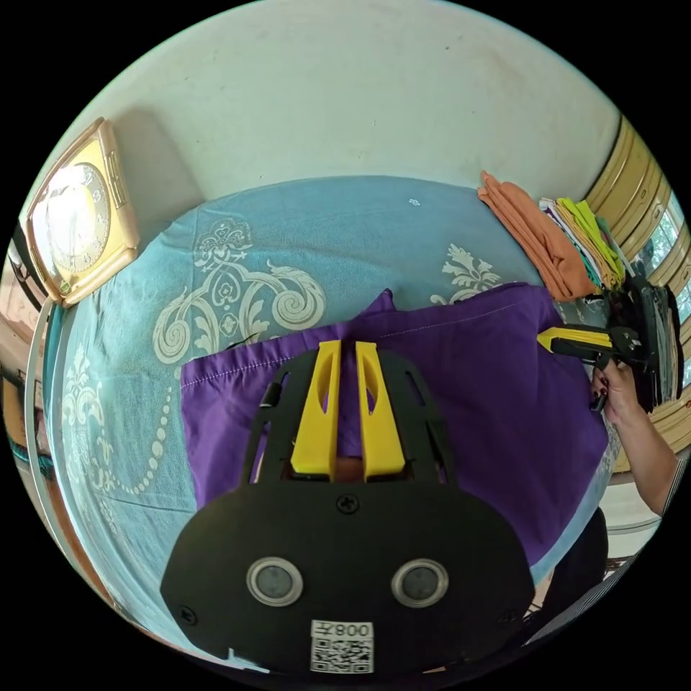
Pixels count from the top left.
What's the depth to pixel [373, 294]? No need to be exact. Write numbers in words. twenty-eight centimetres
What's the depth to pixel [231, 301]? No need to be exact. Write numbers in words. twenty-five centimetres
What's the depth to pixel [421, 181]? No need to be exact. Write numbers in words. forty-three centimetres
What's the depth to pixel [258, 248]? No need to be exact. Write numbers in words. twenty-nine centimetres
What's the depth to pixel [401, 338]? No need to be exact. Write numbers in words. twenty-five centimetres
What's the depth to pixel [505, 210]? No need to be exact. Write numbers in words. thirty-eight centimetres
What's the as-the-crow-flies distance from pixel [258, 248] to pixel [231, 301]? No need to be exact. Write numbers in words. eleven centimetres
